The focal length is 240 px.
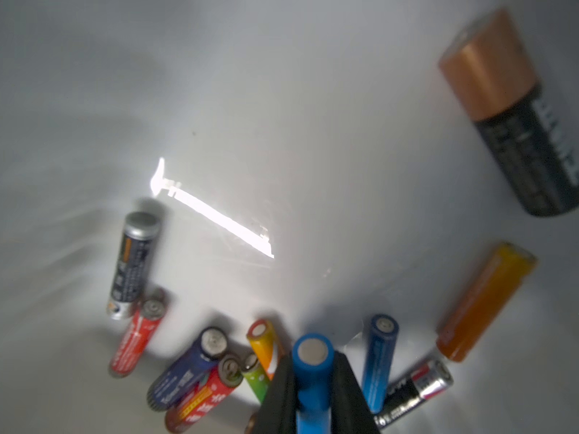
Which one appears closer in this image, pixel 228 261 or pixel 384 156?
pixel 384 156

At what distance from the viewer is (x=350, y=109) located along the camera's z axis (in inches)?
2.57

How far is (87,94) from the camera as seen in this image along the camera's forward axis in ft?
0.228

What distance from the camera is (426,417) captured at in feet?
0.371

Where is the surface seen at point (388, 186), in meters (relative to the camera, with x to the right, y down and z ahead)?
(0.030, -0.008, 0.072)

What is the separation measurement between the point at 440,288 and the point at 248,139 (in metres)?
0.081

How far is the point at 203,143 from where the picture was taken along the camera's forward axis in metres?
0.076

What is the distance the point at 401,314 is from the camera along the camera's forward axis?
0.090 meters

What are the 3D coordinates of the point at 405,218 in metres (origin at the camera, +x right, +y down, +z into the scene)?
(0.037, 0.000, 0.075)

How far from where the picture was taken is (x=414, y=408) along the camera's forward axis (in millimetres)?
99

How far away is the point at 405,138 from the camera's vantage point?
0.217 ft

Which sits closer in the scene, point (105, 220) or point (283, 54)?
point (283, 54)

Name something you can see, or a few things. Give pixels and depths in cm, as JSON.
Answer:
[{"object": "storage box", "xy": [295, 94], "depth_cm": 6.6}, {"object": "blue battery", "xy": [312, 391], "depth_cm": 7.9}]

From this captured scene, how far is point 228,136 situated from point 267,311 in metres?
0.064

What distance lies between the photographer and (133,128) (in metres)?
0.076

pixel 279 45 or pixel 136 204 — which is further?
pixel 136 204

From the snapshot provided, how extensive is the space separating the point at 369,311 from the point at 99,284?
10.9cm

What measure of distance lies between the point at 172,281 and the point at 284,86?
0.078 m
